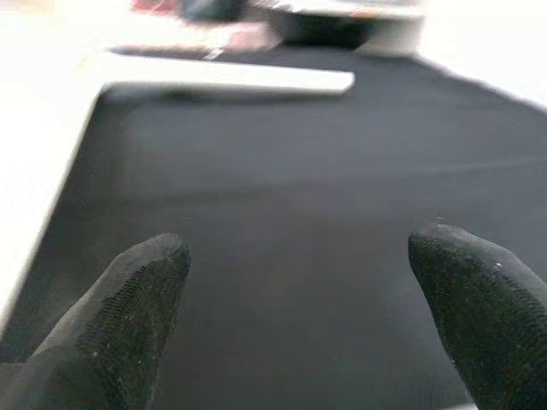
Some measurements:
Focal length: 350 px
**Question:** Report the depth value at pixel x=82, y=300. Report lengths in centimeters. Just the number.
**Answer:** 6.8

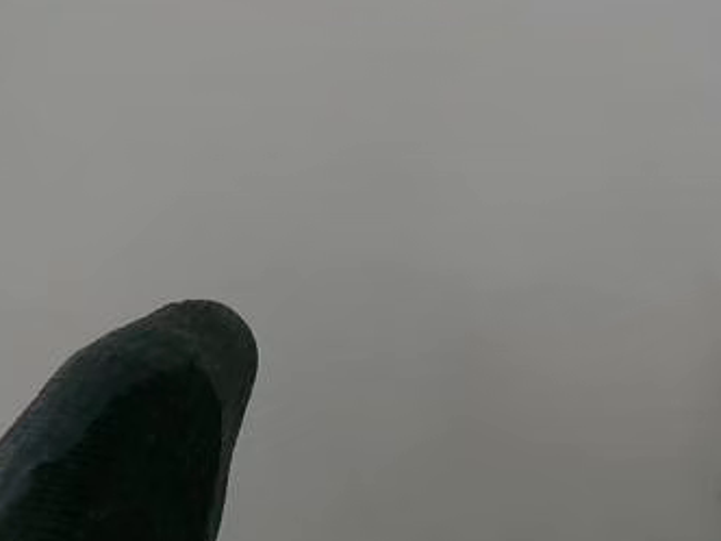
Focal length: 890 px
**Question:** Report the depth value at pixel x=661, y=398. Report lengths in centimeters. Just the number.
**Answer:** 10.8

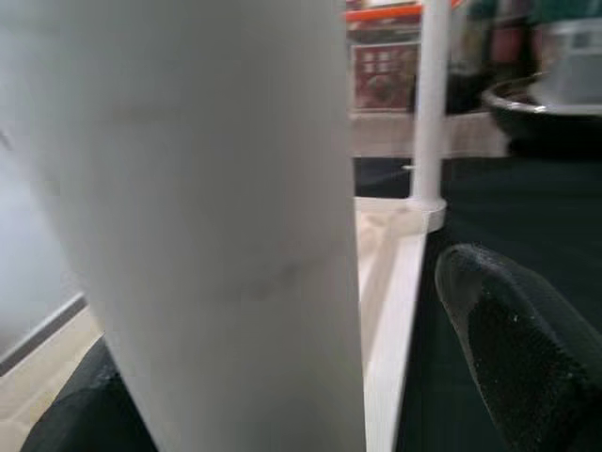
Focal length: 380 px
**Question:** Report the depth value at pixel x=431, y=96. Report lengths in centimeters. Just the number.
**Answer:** 45.8

